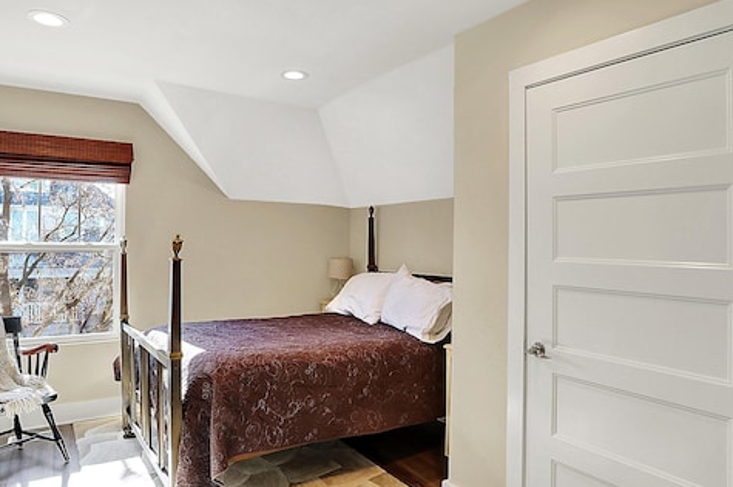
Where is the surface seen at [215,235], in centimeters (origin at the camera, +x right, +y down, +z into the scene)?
(-126, -7, 448)

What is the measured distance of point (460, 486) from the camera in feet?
8.61

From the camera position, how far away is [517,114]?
2334 millimetres

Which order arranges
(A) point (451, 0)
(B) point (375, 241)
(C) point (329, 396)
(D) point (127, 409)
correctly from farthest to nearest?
(B) point (375, 241) > (D) point (127, 409) > (C) point (329, 396) > (A) point (451, 0)

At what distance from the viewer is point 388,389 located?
314 cm

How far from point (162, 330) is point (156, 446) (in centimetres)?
80

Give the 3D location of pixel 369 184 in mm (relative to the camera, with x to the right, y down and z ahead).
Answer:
(25, -491, 4471)

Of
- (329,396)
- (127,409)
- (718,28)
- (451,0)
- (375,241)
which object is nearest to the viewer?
(718,28)

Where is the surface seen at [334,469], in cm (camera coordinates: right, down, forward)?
(-19, 133, 315)

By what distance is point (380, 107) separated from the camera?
3.68 metres

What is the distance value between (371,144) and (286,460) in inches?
90.0

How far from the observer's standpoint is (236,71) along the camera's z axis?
3.33 metres

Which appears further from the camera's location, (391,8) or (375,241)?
(375,241)

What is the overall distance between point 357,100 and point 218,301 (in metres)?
2.02

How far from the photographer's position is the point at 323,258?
511 cm

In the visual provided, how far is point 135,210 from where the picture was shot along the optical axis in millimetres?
4105

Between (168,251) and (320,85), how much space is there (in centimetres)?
177

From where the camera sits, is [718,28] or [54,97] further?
[54,97]

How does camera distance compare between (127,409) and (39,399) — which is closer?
(39,399)

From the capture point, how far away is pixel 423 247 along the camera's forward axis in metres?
4.26

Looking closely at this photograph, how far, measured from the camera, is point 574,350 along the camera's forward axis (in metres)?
2.12

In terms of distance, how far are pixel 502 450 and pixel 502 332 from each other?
53 centimetres

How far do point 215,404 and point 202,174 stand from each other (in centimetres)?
231
